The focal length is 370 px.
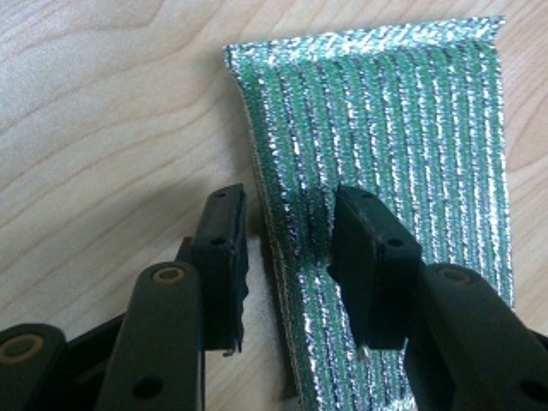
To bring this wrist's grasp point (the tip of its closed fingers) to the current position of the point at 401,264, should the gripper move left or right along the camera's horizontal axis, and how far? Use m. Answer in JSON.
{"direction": "right", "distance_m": 0.021}

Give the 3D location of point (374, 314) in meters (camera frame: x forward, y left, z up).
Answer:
(0.076, -0.020, -0.022)

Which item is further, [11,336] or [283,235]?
[283,235]

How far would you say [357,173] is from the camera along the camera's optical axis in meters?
0.104

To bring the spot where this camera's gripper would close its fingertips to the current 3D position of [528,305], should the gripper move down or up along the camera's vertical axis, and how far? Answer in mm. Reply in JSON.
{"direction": "down", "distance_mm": 36}

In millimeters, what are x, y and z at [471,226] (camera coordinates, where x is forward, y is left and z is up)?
(127, -66, -7)

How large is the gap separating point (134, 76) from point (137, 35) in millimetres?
11

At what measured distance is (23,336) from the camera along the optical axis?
5.7 cm

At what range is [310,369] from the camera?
0.124 m

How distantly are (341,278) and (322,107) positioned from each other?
0.145 feet

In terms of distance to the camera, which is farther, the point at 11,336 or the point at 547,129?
the point at 547,129

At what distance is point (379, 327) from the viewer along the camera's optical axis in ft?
0.253

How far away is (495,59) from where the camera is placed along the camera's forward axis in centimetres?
11.7

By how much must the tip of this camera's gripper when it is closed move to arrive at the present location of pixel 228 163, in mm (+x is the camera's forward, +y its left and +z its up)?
(1, 18, 21)

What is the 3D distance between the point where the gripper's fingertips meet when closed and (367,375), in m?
0.062

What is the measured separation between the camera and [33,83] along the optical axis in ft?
0.313

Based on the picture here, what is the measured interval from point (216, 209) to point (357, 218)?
0.032 metres

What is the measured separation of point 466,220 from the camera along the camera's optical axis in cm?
12.5

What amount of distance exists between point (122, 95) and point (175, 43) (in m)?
0.021

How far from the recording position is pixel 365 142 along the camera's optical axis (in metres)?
0.103

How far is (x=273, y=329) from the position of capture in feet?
0.419

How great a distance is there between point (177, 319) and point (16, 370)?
0.077ft

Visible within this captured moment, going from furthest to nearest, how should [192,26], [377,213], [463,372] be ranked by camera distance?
[192,26] → [377,213] → [463,372]

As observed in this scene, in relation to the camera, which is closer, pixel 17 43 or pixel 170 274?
pixel 170 274

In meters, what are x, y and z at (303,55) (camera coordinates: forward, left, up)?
(0.099, -0.008, 0.040)

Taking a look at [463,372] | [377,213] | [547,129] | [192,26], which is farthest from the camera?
[547,129]

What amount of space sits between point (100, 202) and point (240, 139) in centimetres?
4.6
